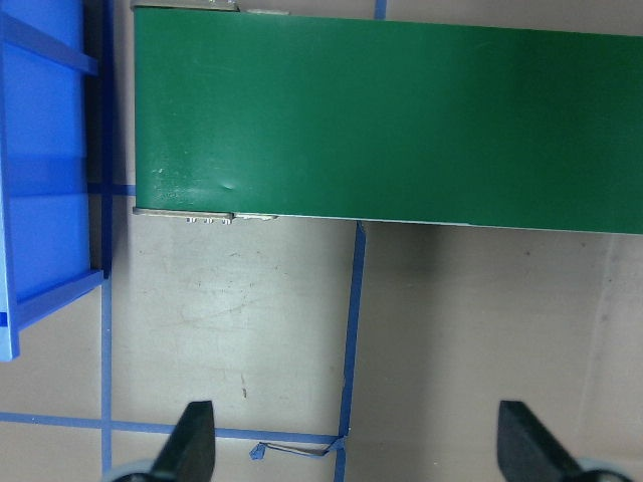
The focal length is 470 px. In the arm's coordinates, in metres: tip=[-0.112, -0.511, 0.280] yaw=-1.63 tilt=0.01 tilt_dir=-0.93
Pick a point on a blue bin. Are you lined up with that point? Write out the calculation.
Blue bin: pixel (45, 273)
Where the gripper would land: (337, 270)
Offset right in the image ≈ -0.230 m
Offset up in the image ≈ 0.017 m
Image right, in the arm's axes = (cos(yaw), sin(yaw)) = (cos(-1.63), sin(-1.63)) = (-0.059, -0.998)
Image up, in the arm's axes = (-sin(yaw), cos(yaw)) = (0.998, -0.059)
Move = offset right × image right + offset up × image up = -0.230 × (-0.059, -0.998) + 0.017 × (0.998, -0.059) = (0.031, 0.229) m
Goal = tip + move = (-0.112, -0.511) + (0.031, 0.229) = (-0.081, -0.282) m
Distance to move = √(0.031² + 0.229²) = 0.231 m
Lined up (within 0.02 m)? 0.231 ≥ 0.02, so no
